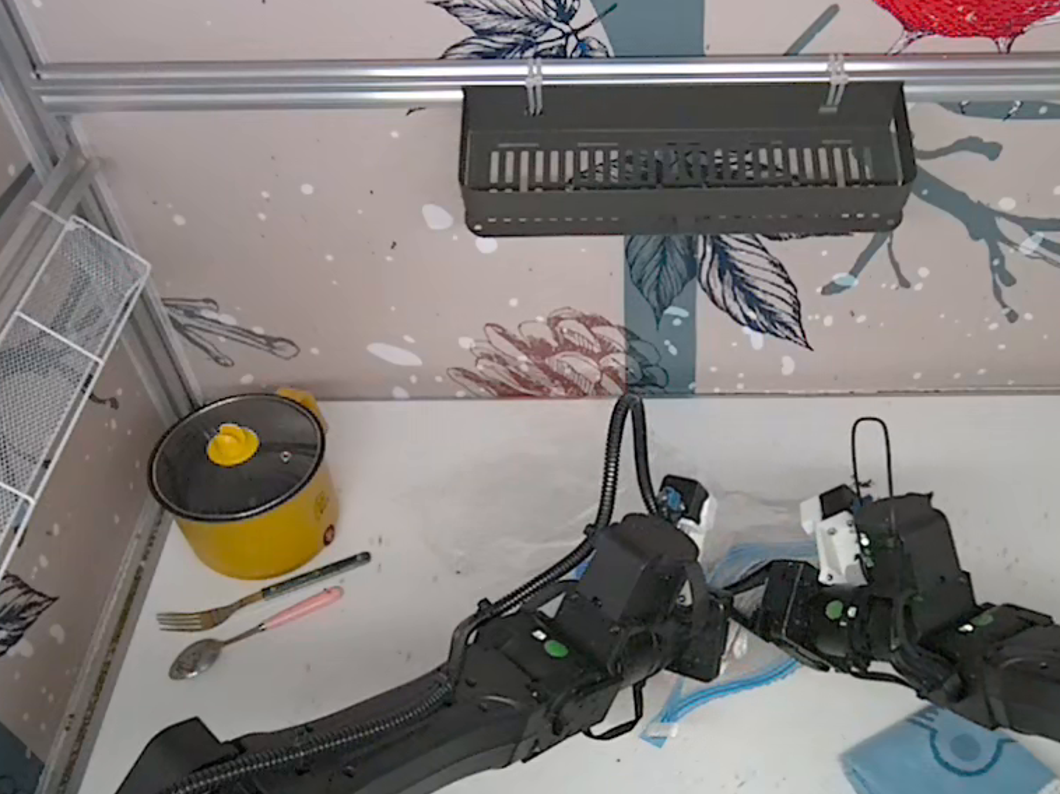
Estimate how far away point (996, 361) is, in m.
1.233
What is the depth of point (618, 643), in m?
0.648
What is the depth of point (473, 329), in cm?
120.4
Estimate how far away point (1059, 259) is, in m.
1.142
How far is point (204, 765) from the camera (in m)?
0.468
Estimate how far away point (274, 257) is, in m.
1.115
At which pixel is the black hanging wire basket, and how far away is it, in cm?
(530, 168), 94.8 cm
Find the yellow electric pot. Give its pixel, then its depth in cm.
(246, 481), 100.0 cm
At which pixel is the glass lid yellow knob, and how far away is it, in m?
(242, 455), 1.004 m
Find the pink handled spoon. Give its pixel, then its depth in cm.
(202, 653), 101.5 cm
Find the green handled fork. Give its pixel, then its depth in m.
(174, 622), 1.029 m
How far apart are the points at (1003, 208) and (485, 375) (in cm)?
62.0
